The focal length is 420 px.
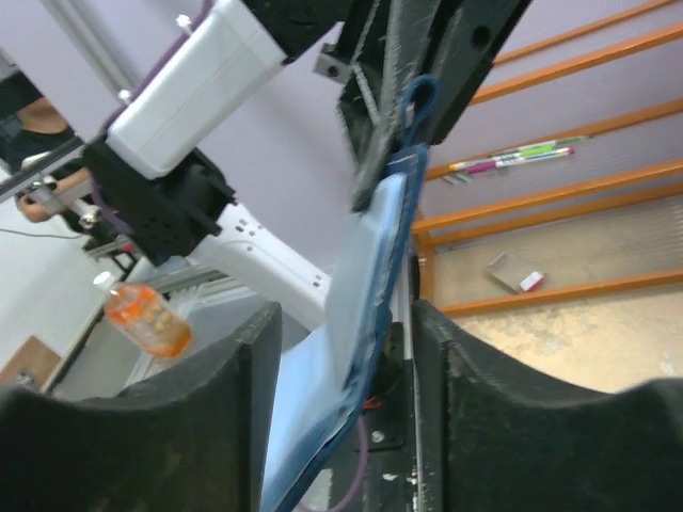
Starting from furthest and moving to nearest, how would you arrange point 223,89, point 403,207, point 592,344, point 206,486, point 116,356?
point 116,356 > point 592,344 > point 223,89 > point 403,207 > point 206,486

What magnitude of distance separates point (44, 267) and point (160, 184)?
2842mm

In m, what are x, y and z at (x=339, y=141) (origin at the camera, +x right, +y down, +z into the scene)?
(-0.014, -0.194, 0.676)

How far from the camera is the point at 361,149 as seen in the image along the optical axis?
0.594 ft

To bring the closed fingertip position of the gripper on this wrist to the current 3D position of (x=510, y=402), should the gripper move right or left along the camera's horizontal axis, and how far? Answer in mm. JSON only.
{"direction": "right", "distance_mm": 24}

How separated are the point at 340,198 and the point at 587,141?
38.9 cm

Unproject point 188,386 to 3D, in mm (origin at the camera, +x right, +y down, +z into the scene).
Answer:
(-29, 23, 75)

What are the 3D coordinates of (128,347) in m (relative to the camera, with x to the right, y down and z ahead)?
(-1.305, 0.508, 2.465)

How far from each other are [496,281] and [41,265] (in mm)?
2909

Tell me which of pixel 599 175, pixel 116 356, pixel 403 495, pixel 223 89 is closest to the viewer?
pixel 223 89

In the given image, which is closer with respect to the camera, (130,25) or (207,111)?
(207,111)

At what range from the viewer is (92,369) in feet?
8.090

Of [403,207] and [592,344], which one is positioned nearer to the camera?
[403,207]

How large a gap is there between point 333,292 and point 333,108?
1.728 feet

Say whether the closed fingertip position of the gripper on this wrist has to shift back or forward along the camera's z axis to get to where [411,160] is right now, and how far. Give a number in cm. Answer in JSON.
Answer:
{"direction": "back", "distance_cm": 2.7}

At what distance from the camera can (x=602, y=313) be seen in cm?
54.1

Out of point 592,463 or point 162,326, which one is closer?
point 592,463

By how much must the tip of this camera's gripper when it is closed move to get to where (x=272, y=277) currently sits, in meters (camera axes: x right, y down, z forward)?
(-0.080, 0.002, 0.301)

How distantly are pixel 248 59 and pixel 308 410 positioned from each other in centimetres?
24.8

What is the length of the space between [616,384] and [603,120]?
1.173 ft

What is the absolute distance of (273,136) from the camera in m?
0.681

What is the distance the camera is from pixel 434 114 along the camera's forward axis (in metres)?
0.161

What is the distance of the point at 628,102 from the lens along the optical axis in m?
0.563

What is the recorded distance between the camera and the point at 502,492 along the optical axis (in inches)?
2.58

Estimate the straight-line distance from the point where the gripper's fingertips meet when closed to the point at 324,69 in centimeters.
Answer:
12.7

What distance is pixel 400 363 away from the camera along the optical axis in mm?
605

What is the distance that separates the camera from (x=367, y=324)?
0.122m
